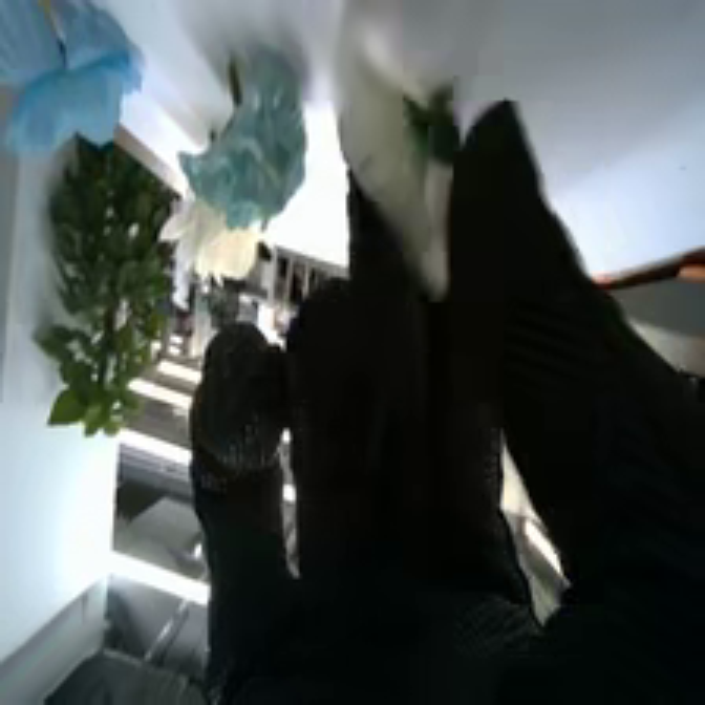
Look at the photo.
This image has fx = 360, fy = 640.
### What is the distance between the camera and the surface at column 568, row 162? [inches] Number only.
5.0

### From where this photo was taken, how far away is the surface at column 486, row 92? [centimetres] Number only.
10.7

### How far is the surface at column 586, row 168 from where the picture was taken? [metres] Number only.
0.128

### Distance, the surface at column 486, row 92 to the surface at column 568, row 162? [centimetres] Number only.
4.2

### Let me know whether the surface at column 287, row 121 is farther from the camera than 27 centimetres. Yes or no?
No

